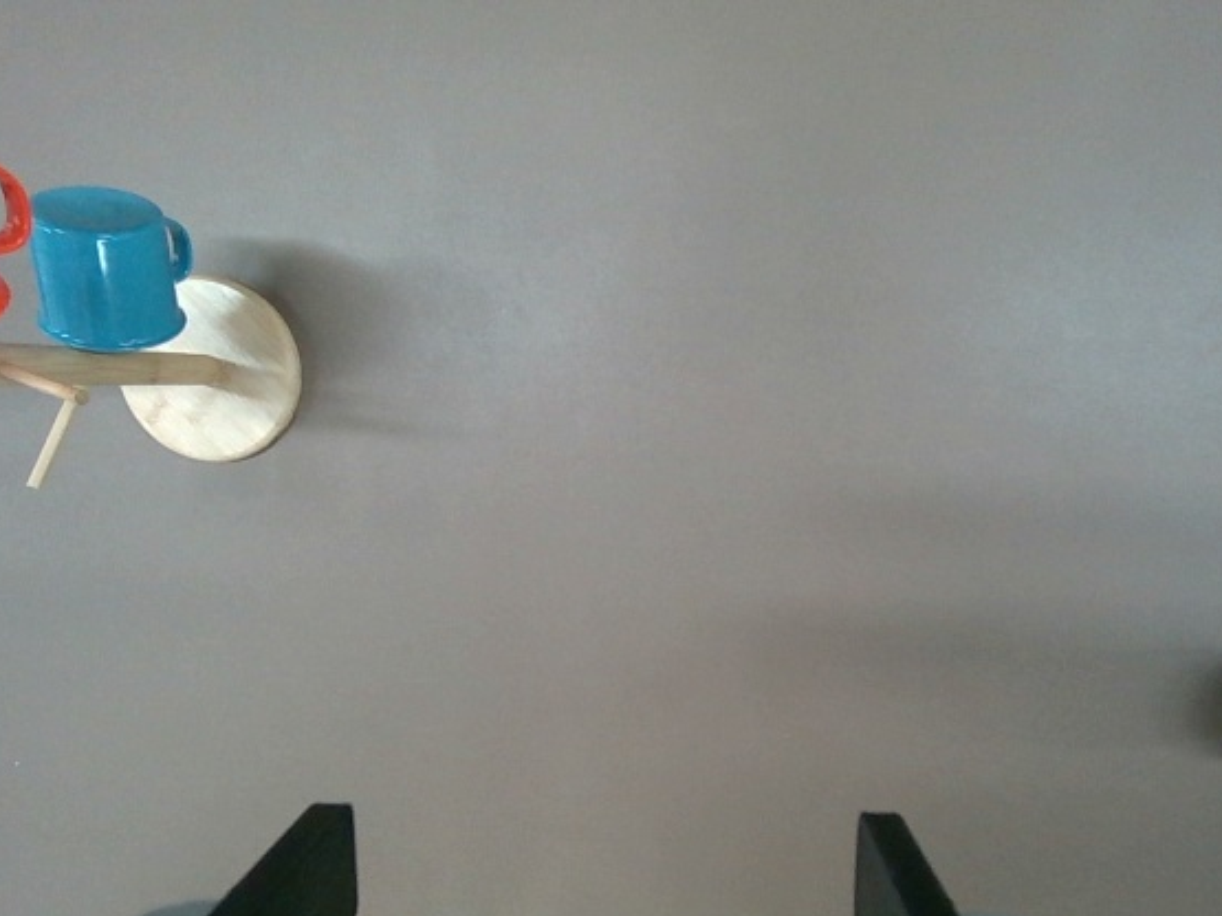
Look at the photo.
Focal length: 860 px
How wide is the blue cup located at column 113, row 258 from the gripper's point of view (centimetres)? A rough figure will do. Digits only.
9
